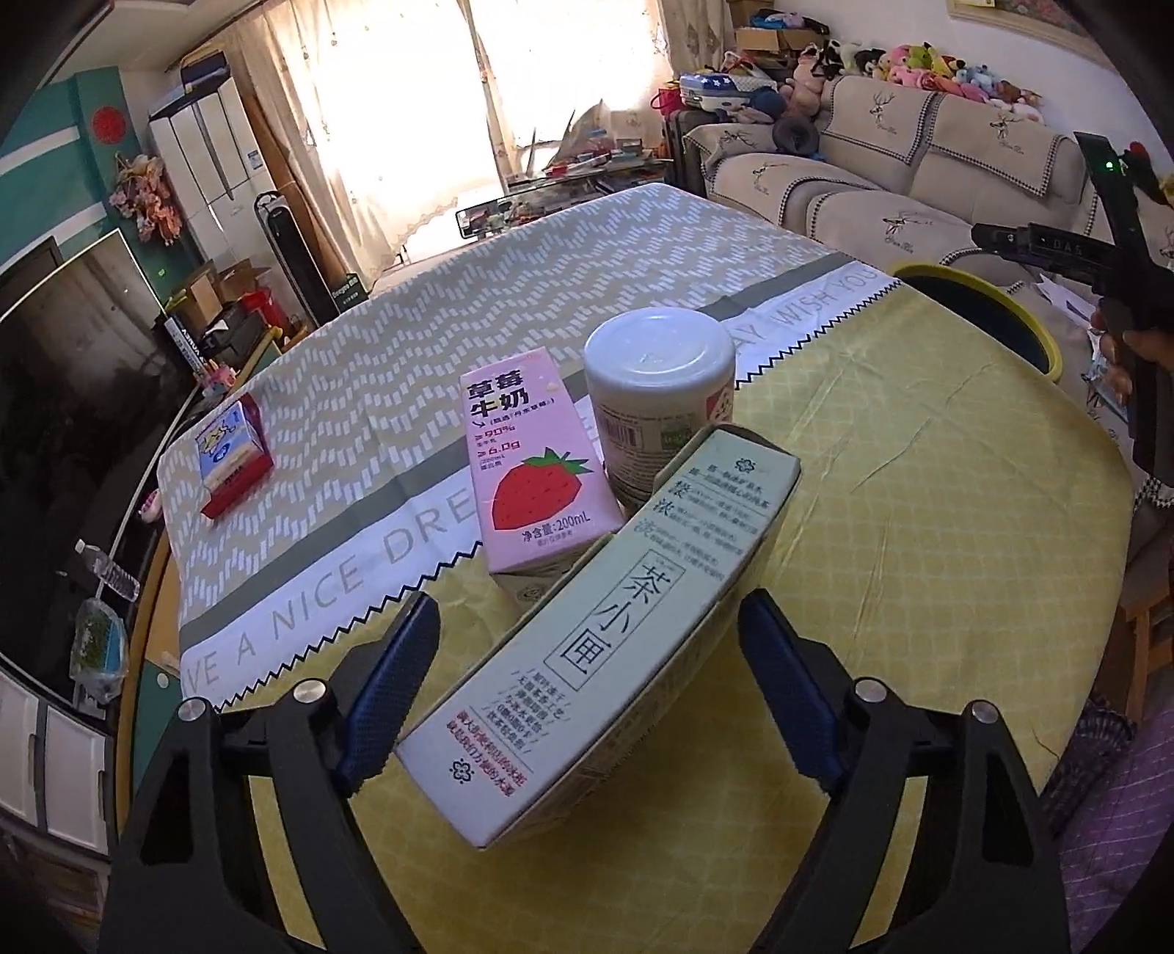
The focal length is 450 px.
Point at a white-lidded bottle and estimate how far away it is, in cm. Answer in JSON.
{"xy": [661, 397], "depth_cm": 11.7}
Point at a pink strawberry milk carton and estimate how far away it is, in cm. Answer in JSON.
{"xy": [540, 478], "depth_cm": 16.2}
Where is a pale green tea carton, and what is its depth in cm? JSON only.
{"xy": [617, 639], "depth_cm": 8.7}
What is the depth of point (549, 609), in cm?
9.4
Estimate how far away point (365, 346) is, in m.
0.339
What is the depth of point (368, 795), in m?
0.128
